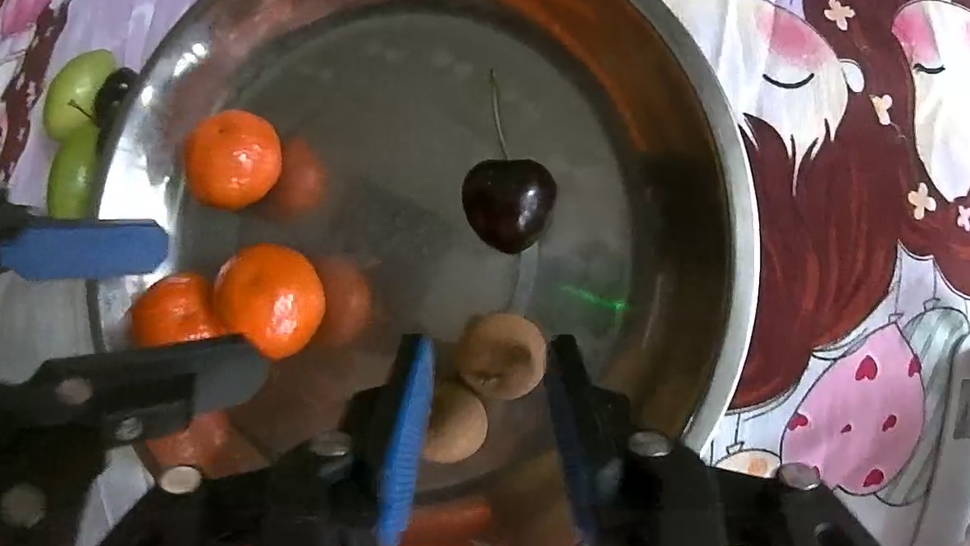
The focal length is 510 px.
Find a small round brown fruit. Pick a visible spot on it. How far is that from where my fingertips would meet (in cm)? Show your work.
Where the fingertips would meet: pixel (485, 351), depth: about 12.9 cm
Small round brown fruit: pixel (503, 351), depth: about 13.6 cm
Ahead = object depth - fingertip depth = 13.6 - 12.9 = 0.7 cm
Right of the fingertips: about 0.5 cm
Down from the fingertips: about 0.2 cm
Straight-line distance = sqrt(ahead^2 + right^2 + down^2) = sqrt(0.7^2 + 0.5^2 + 0.2^2) = 0.9 cm
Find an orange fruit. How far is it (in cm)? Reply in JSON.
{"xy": [234, 151], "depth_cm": 15.4}
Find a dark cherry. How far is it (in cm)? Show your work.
Location: (507, 199)
Opposite edges: (509, 159), (509, 254)
Apparent size = 254 - 159 = 95 px
Real size: about 2.7 cm
Distance from the camera = focal length * real size / apparent size = 510 * 2.7 / 95 = 14.5 cm
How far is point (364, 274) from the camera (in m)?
0.166
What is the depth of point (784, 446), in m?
0.128
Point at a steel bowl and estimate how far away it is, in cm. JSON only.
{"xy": [366, 32], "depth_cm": 18.2}
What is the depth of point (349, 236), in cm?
17.0
